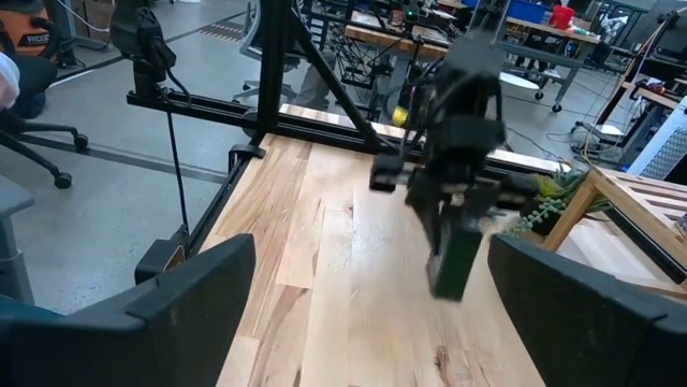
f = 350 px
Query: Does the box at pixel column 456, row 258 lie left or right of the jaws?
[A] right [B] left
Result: A
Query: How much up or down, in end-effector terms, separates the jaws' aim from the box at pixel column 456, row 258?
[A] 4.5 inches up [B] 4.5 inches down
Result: B
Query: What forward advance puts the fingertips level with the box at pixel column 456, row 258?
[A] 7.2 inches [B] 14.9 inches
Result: A
